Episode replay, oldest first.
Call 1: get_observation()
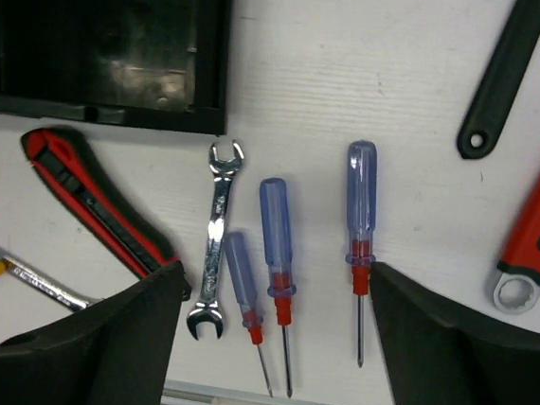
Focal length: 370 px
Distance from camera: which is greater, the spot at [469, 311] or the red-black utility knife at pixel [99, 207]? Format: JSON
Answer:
{"value": "red-black utility knife at pixel [99, 207]"}
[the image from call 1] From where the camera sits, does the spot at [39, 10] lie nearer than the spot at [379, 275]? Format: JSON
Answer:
{"value": false}
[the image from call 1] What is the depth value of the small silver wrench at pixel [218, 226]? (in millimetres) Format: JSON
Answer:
{"value_mm": 264}
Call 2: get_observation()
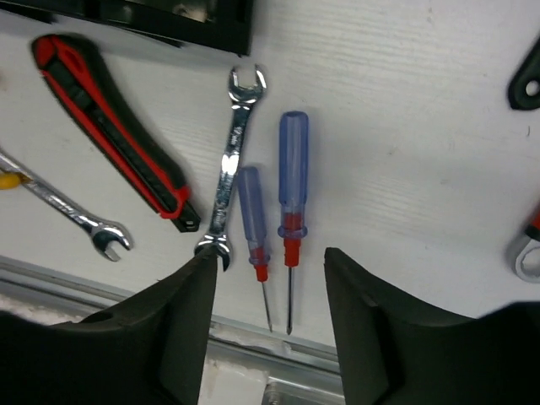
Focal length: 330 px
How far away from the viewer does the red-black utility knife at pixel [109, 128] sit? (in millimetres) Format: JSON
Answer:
{"value_mm": 220}
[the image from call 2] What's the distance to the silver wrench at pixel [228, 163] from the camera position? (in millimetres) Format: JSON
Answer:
{"value_mm": 225}
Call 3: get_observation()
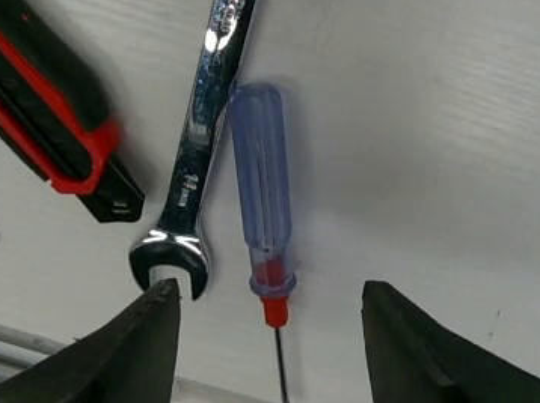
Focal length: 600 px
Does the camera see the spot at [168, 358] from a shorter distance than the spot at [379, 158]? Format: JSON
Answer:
{"value": true}
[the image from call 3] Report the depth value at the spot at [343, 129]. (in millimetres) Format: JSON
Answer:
{"value_mm": 175}
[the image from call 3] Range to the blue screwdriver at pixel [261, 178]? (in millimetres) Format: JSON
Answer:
{"value_mm": 178}
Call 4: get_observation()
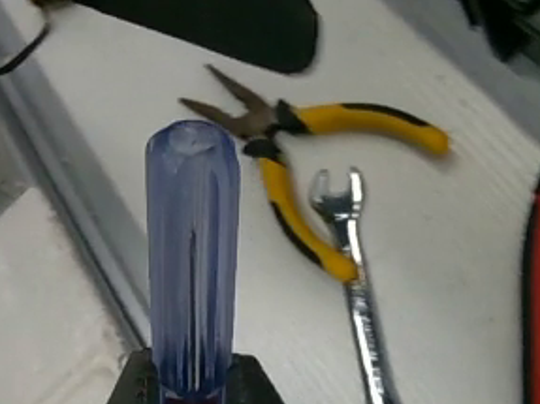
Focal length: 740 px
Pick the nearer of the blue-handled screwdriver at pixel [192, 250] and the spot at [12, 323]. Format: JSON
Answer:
{"value": "blue-handled screwdriver at pixel [192, 250]"}
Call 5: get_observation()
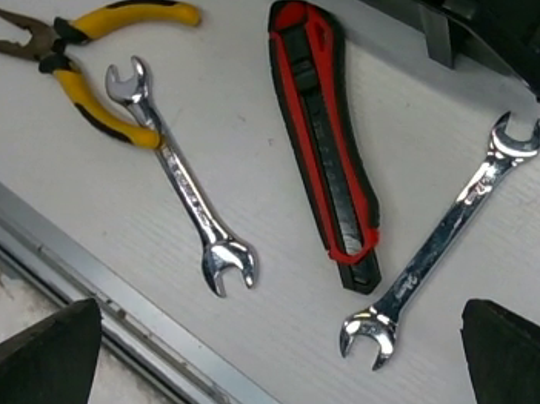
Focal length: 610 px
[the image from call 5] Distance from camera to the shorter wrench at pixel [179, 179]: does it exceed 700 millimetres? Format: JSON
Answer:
{"value": false}
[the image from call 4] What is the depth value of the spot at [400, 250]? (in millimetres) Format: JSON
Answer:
{"value_mm": 354}
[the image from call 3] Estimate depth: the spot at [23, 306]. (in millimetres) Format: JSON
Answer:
{"value_mm": 229}
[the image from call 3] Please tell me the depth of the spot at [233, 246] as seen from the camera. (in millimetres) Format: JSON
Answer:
{"value_mm": 201}
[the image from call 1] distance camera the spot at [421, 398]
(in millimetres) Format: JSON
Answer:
{"value_mm": 93}
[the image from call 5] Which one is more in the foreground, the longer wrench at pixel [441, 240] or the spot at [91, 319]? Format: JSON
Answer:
{"value": "spot at [91, 319]"}
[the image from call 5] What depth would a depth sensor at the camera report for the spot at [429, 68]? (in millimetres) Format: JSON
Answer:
{"value_mm": 308}
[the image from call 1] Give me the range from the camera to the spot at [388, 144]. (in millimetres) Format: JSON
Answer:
{"value_mm": 245}
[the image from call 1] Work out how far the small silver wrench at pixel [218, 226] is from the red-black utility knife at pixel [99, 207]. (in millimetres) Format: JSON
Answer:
{"value_mm": 82}
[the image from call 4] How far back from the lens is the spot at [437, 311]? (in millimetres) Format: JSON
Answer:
{"value_mm": 336}
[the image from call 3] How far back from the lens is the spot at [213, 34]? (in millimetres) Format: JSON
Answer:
{"value_mm": 165}
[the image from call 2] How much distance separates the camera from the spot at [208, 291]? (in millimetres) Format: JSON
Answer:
{"value_mm": 130}
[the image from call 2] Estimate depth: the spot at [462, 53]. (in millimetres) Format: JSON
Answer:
{"value_mm": 186}
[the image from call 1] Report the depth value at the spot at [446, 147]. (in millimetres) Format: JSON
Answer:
{"value_mm": 241}
